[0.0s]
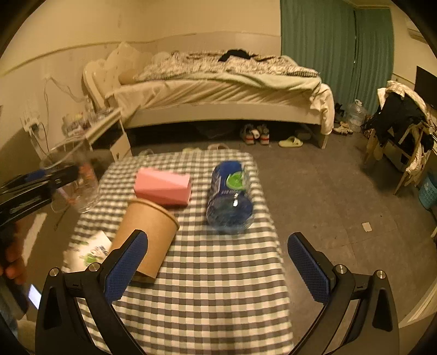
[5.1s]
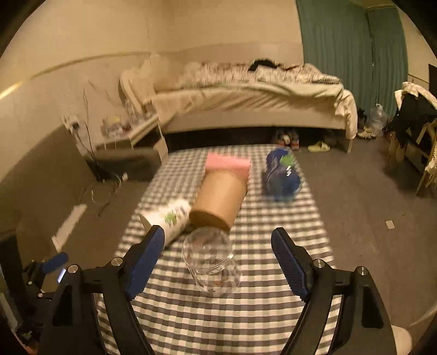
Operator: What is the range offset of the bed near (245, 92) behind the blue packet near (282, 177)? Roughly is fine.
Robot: 878 mm
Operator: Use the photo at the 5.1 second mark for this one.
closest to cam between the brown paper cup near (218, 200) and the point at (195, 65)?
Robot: the brown paper cup near (218, 200)
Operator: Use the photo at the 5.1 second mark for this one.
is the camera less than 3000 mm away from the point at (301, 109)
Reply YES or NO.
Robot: YES
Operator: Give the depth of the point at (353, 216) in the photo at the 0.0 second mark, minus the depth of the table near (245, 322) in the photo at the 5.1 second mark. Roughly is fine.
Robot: 652 mm
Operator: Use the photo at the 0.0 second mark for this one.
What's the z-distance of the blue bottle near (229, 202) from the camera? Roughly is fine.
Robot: 237 mm
